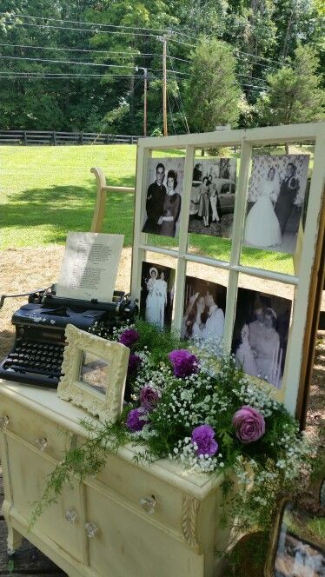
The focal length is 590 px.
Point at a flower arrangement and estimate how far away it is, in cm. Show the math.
Position in the image: (198, 427)
Edge pixels: (91, 330), (308, 471)
Apparent size = sqrt((308 - 91)^2 + (471 - 330)^2) = 259 px
Physical size ≈ 64.8 cm
Depth = focal length * physical size / apparent size = 590 * 64.8 / 259 = 147.6 cm
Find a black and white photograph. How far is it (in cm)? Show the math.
Position in the image: (275, 202)
Edge pixels: (267, 248), (284, 155)
Apparent size = sqrt((284 - 267)^2 + (248 - 155)^2) = 95 px
Physical size ≈ 24.3 cm
Depth = focal length * physical size / apparent size = 590 * 24.3 / 95 = 150.9 cm
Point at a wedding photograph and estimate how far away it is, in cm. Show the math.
Position in the image: (261, 334)
Edge pixels: (257, 291), (264, 380)
Apparent size = sqrt((264 - 257)^2 + (380 - 291)^2) = 89 px
Physical size ≈ 23.8 cm
Depth = focal length * physical size / apparent size = 590 * 23.8 / 89 = 157.8 cm
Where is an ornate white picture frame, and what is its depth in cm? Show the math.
Position in the image: (94, 374)
Edge pixels: (79, 328), (108, 421)
Apparent size = sqrt((108 - 79)^2 + (421 - 328)^2) = 97 px
Physical size ≈ 26.4 cm
Depth = focal length * physical size / apparent size = 590 * 26.4 / 97 = 160.6 cm
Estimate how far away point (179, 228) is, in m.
1.772
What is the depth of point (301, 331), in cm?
144.8
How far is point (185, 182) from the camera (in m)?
1.721
